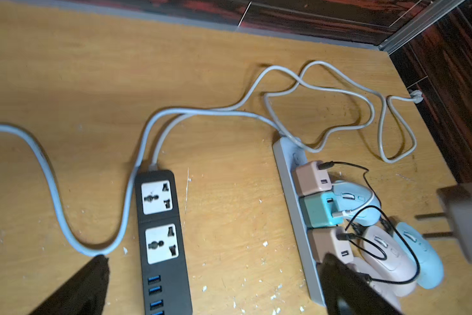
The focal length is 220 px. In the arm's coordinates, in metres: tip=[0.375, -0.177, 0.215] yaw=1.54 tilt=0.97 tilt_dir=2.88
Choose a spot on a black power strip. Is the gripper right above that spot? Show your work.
Black power strip: pixel (162, 247)
Where the gripper would land: (162, 260)
Gap right in the image ≈ -0.001 m
Gap up in the image ≈ 0.012 m
Image right, in the arm's axes = (cos(yaw), sin(yaw)) = (cos(1.54), sin(1.54)) = (0.031, 1.000)
Image up, in the arm's axes = (-sin(yaw), cos(yaw)) = (-1.000, 0.031)
Move = gap right · image right + gap up · image up = -0.001 · (0.031, 1.000) + 0.012 · (-1.000, 0.031) = (-0.012, -0.001) m
New position = tip + move = (0.375, -0.177) + (-0.012, -0.001) = (0.363, -0.178) m
Length of the move = √((-0.012)² + (-0.001)²) = 0.012 m
Lined up (within 0.02 m)? 0.012 < 0.02, so yes
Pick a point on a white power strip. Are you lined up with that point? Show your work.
White power strip: pixel (289, 200)
Where the gripper would land: (162, 260)
Gap right in the image ≈ 0.190 m
Gap up in the image ≈ 0.076 m
Image right, in the arm's axes = (cos(yaw), sin(yaw)) = (cos(1.54), sin(1.54)) = (0.031, 1.000)
Image up, in the arm's axes = (-sin(yaw), cos(yaw)) = (-1.000, 0.031)
Move = gap right · image right + gap up · image up = 0.190 · (0.031, 1.000) + 0.076 · (-1.000, 0.031) = (-0.070, 0.192) m
New position = tip + move = (0.375, -0.177) + (-0.070, 0.192) = (0.305, 0.015) m
Length of the move = √((-0.070)² + 0.192²) = 0.204 m
Lined up (within 0.02 m)? 0.204 ≥ 0.02, so no
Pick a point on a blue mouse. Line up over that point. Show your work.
Blue mouse: pixel (355, 204)
Where the gripper would land: (162, 260)
Gap right in the image ≈ 0.295 m
Gap up in the image ≈ 0.071 m
Image right, in the arm's axes = (cos(yaw), sin(yaw)) = (cos(1.54), sin(1.54)) = (0.031, 1.000)
Image up, in the arm's axes = (-sin(yaw), cos(yaw)) = (-1.000, 0.031)
Move = gap right · image right + gap up · image up = 0.295 · (0.031, 1.000) + 0.071 · (-1.000, 0.031) = (-0.062, 0.297) m
New position = tip + move = (0.375, -0.177) + (-0.062, 0.297) = (0.313, 0.120) m
Length of the move = √((-0.062)² + 0.297²) = 0.303 m
Already lined up (within 0.02 m)? 0.303 ≥ 0.02, so no
